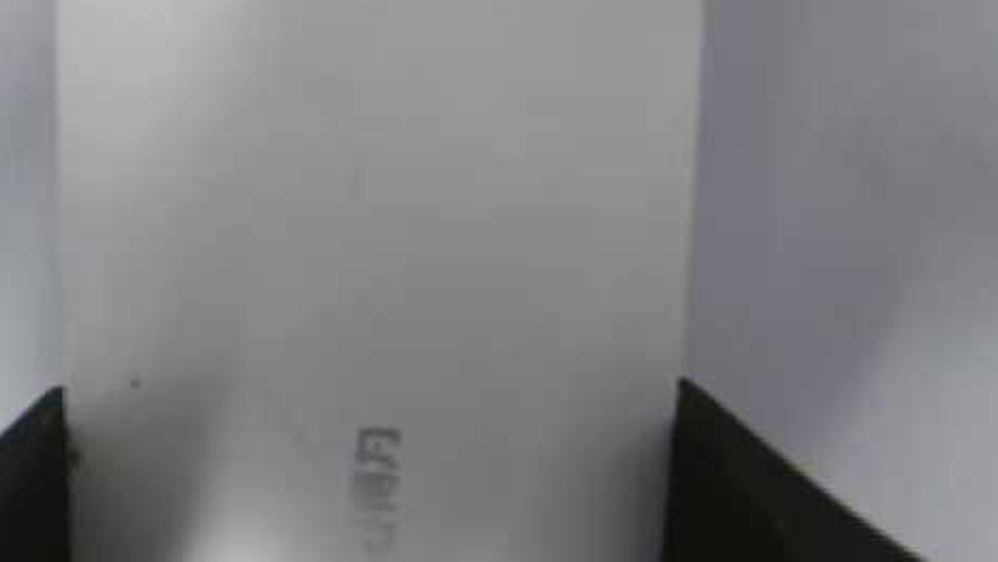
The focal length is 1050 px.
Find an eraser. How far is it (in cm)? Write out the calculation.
Position in the image: (376, 314)
Opposite edges: (65, 313), (683, 313)
Apparent size = 683 - 65 = 618 px
Physical size ~ 6.0 cm
Depth = focal length * physical size / apparent size = 1050 * 6.0 / 618 = 10.2 cm
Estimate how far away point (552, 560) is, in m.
0.106
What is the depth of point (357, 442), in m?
0.103
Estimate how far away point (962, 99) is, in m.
0.136
